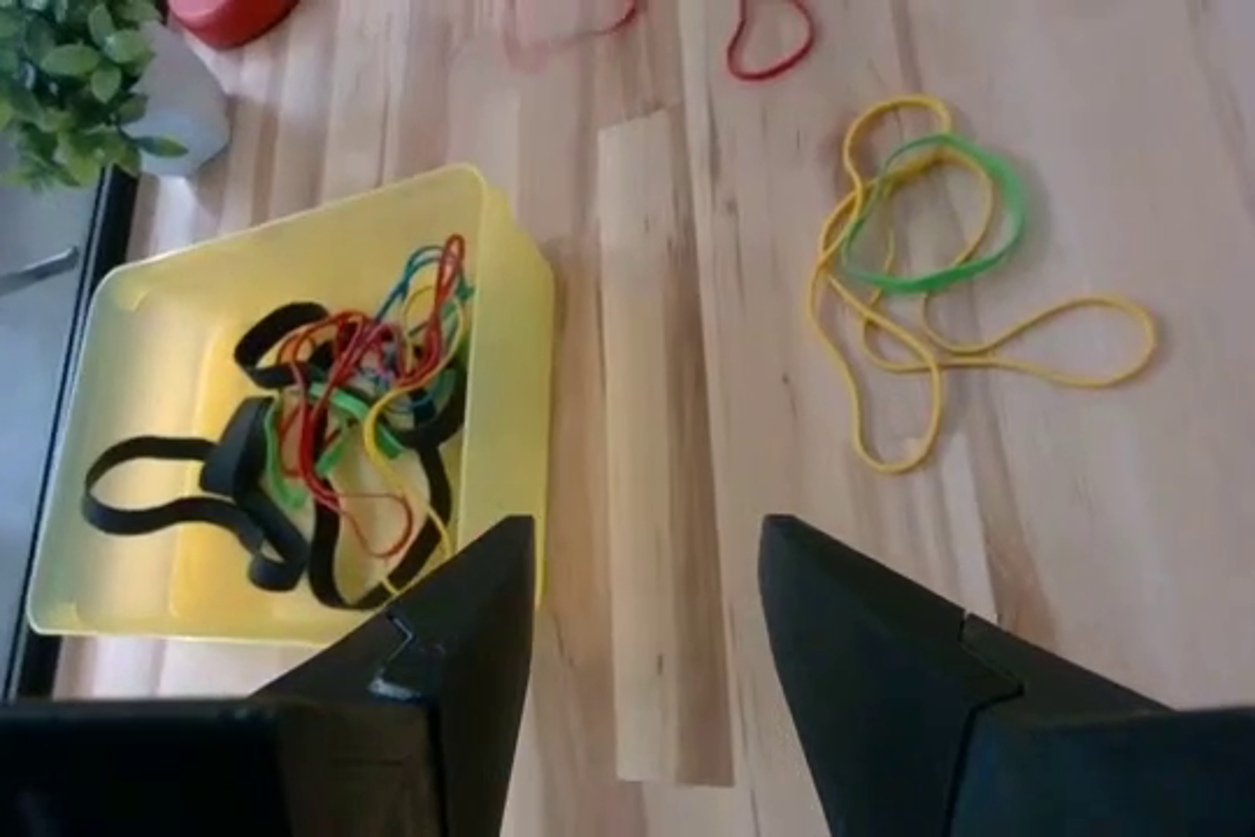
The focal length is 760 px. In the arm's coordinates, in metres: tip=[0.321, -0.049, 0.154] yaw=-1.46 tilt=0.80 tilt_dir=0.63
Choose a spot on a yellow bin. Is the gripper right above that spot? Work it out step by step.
Yellow bin: pixel (122, 580)
Spot straight below the gripper: (855, 621)
Gap right in the image ≈ -0.358 m
Gap up in the image ≈ 0.032 m
Image right, in the arm's axes = (cos(yaw), sin(yaw)) = (cos(-1.46), sin(-1.46)) = (0.111, -0.994)
Image up, in the arm's axes = (-sin(yaw), cos(yaw)) = (0.994, 0.111)
Move = gap right * image right + gap up * image up = -0.358 * (0.111, -0.994) + 0.032 * (0.994, 0.111) = (-0.008, 0.359) m
Target = tip + move = (0.321, -0.049) + (-0.008, 0.359) = (0.313, 0.310) m
Distance to move = sqrt((-0.008)^2 + 0.359^2) = 0.359 m
Lined up (within 0.02 m)? 0.359 >= 0.02, so no
